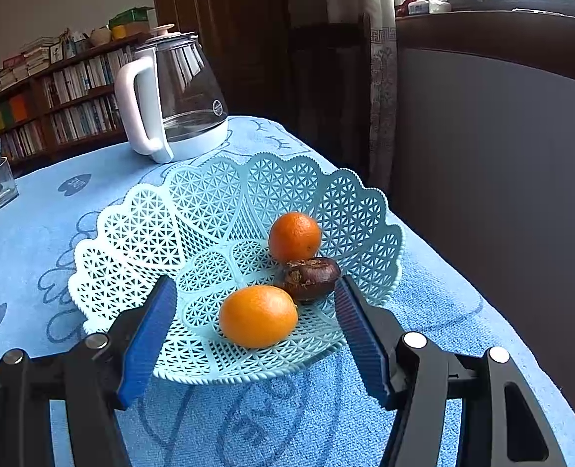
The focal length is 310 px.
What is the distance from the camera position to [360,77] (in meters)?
0.95

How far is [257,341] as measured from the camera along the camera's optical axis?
160mm

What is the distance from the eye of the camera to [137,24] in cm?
125.2

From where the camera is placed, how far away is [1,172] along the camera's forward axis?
347mm

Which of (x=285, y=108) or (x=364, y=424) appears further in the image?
(x=285, y=108)

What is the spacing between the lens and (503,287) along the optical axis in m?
0.62

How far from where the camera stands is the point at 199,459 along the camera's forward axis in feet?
0.38

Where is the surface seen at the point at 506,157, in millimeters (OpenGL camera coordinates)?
(508, 155, -552)

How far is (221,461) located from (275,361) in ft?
0.20

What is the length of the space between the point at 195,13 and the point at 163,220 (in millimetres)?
1778

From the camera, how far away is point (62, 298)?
0.21m

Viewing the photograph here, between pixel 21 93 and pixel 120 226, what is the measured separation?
6.914 ft

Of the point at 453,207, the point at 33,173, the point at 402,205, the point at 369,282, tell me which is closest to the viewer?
the point at 369,282

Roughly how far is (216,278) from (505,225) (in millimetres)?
687

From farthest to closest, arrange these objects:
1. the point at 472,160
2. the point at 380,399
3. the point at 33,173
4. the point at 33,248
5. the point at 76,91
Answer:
the point at 76,91, the point at 472,160, the point at 33,173, the point at 33,248, the point at 380,399

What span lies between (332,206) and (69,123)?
1982mm

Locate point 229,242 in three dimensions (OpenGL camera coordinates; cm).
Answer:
(-4.9, -0.8, -25.8)

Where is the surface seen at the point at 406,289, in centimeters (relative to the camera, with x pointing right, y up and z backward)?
(8.3, -4.0, -19.8)

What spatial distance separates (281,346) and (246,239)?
0.12m

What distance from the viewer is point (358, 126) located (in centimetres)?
107.0

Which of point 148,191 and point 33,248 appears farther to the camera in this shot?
point 33,248

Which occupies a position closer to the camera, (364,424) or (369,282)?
(364,424)

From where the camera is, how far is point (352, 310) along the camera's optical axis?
9.9cm
